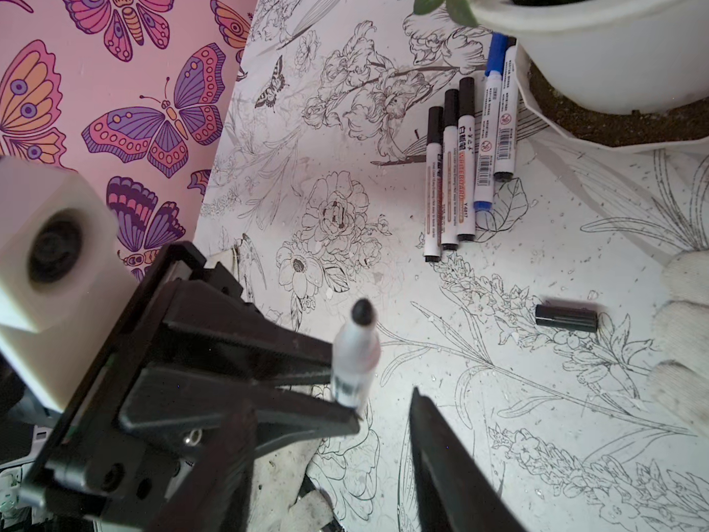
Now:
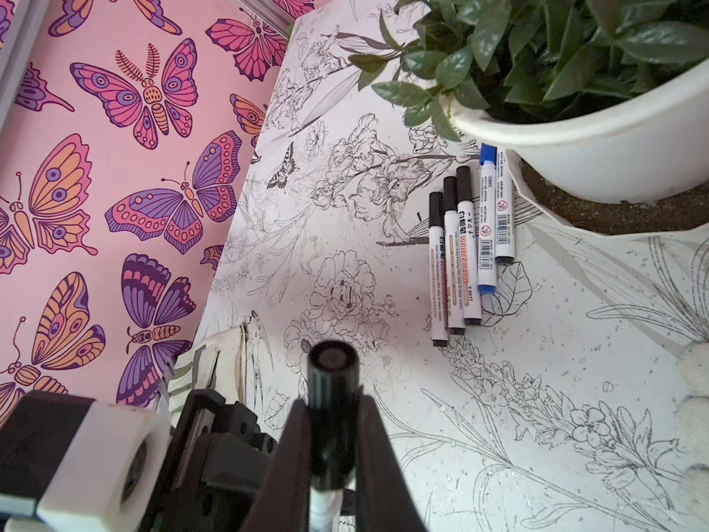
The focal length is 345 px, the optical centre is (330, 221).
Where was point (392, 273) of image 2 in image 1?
[386, 193]
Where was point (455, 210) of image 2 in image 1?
[455, 125]
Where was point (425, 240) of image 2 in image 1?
[422, 159]
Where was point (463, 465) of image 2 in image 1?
[448, 367]
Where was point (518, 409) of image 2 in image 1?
[503, 317]
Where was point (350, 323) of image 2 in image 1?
[343, 243]
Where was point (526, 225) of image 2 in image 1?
[528, 140]
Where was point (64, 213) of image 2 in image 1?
[37, 131]
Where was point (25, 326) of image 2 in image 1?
hidden
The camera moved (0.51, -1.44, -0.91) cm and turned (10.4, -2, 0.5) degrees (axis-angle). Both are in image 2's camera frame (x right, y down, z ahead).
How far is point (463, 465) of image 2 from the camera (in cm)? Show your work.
Match in image 1: (448, 367)
Lens distortion: small, but non-square pixels can throw off triangulation
Depth by eye ~ 27.0 cm
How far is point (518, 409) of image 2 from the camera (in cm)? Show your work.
Match in image 1: (503, 317)
Lens distortion: small, but non-square pixels can throw off triangulation
Depth by eye ~ 25.3 cm
